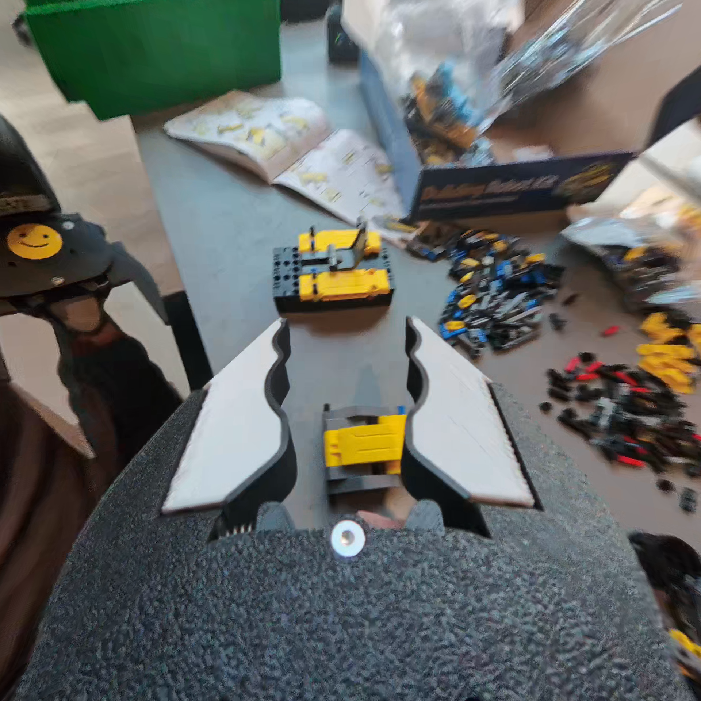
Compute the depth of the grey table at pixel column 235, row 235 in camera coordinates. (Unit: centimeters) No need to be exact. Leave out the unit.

31

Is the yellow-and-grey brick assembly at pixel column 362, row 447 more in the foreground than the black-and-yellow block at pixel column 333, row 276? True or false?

True

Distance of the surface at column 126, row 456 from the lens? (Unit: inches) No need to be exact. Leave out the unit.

12

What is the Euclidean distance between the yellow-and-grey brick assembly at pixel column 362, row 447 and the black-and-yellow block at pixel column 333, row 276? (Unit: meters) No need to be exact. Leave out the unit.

0.14

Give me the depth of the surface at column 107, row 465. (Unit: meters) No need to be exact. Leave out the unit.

0.28

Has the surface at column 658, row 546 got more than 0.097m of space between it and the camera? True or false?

True

